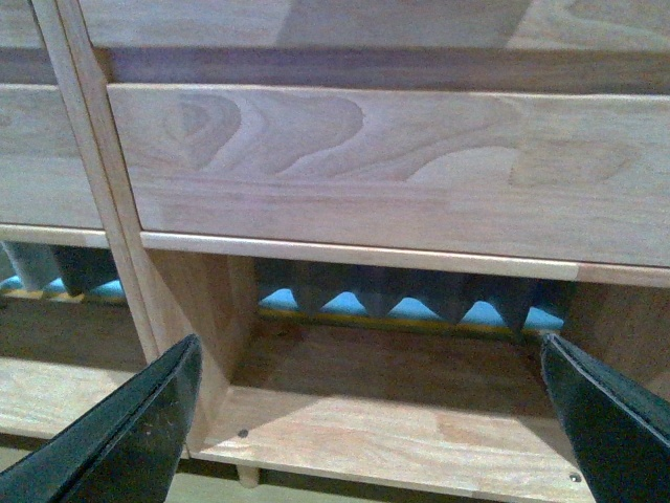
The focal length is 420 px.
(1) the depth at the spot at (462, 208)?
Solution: 0.342 m.
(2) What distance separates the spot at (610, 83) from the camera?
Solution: 0.285 m.
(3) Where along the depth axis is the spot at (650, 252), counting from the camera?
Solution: 0.342 m.
